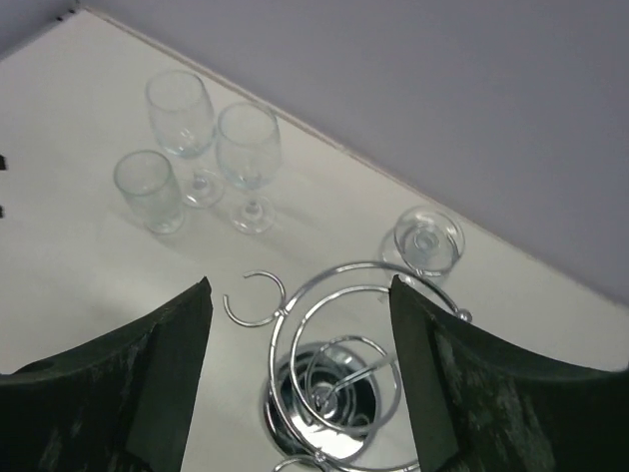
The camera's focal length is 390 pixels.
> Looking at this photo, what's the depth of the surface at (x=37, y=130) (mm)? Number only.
614
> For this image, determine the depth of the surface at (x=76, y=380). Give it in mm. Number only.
65
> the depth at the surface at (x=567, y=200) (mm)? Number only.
502
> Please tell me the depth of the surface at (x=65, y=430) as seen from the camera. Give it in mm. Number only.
61
